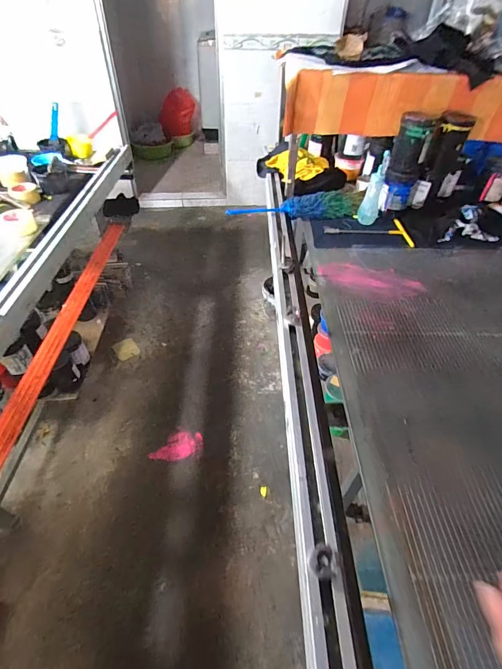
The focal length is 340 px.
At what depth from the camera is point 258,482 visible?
129.0 centimetres

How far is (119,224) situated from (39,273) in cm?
73.1

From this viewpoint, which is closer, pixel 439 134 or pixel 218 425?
pixel 439 134

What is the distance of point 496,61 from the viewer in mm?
1090

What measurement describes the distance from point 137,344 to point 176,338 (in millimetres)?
193

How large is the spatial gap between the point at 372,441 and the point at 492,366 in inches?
14.08

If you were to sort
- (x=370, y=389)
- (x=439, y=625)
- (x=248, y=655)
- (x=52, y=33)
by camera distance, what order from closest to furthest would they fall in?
(x=439, y=625) < (x=370, y=389) < (x=248, y=655) < (x=52, y=33)

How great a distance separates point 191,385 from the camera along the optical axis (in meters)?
1.56

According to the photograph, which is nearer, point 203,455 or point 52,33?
point 203,455

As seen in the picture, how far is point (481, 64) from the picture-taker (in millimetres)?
1092

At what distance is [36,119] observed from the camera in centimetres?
205.3

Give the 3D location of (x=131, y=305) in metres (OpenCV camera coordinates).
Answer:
(-0.653, -0.158, 1.870)

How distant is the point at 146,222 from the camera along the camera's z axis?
97.99 inches

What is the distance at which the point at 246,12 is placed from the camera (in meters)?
1.91

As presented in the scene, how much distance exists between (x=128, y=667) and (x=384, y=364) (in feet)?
3.57

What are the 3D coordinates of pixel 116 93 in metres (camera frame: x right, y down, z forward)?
(-0.812, -1.452, 2.066)

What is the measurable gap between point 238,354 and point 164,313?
0.49 meters

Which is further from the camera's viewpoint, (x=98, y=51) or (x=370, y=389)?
(x=98, y=51)

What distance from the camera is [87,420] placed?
4.741 ft

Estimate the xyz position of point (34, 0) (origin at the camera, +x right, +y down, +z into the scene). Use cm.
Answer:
(-111.6, -172.2, 176.3)

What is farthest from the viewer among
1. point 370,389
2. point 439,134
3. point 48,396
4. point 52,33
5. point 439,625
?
point 52,33

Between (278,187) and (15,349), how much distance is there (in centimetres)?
110.5

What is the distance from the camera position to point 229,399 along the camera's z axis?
1538mm
